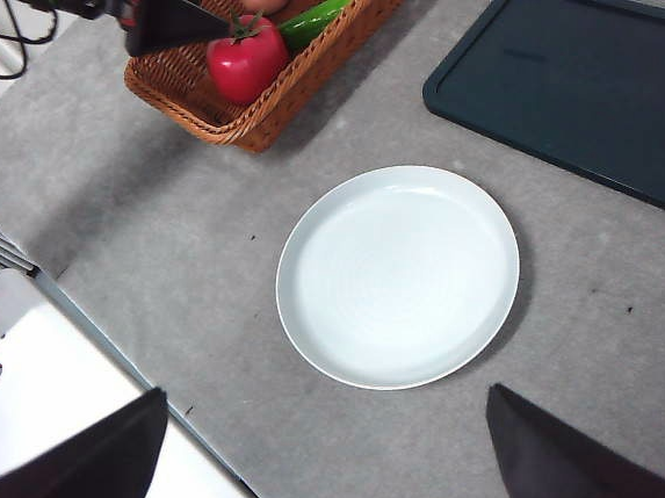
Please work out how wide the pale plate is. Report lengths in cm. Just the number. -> 18.5
